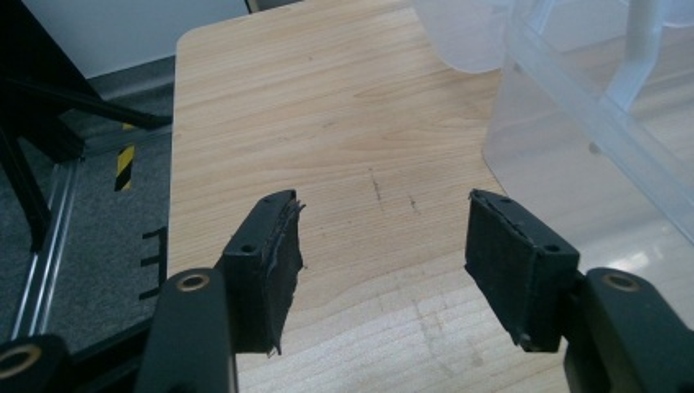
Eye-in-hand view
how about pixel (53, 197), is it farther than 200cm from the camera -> No.
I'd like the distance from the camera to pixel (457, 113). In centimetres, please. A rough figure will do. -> 28cm.
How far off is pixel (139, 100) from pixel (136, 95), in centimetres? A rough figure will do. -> 4cm.
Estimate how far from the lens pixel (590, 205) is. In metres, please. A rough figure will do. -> 0.17m.
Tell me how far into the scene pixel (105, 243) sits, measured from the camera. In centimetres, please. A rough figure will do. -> 98cm.
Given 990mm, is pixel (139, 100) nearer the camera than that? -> No.
